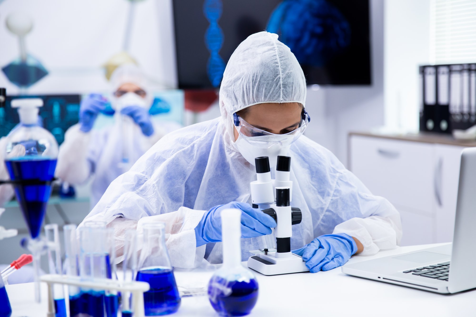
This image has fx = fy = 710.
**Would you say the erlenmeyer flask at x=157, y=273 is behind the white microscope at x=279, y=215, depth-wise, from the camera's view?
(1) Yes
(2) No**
(2) No

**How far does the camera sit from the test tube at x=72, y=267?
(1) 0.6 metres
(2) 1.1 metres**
(2) 1.1 metres

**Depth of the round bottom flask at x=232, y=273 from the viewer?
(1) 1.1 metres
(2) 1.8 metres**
(1) 1.1 metres

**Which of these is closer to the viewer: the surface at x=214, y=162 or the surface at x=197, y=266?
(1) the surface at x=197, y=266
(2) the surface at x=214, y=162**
(1) the surface at x=197, y=266

